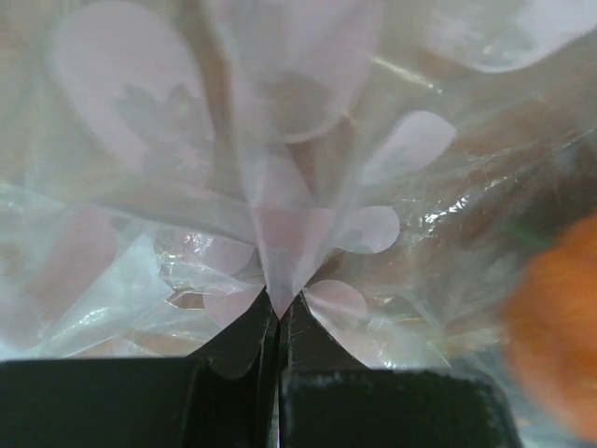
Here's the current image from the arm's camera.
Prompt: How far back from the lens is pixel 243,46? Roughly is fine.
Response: Measured from the camera, pixel 243,46 is 0.08 m away.

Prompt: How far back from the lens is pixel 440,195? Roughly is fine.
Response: Measured from the camera, pixel 440,195 is 0.11 m away.

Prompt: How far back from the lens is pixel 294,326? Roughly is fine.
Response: Measured from the camera, pixel 294,326 is 0.09 m away.

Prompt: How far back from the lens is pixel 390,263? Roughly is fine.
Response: Measured from the camera, pixel 390,263 is 0.13 m away.

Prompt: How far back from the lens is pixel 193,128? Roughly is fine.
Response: Measured from the camera, pixel 193,128 is 0.09 m away.

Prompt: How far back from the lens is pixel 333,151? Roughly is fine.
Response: Measured from the camera, pixel 333,151 is 0.10 m away.

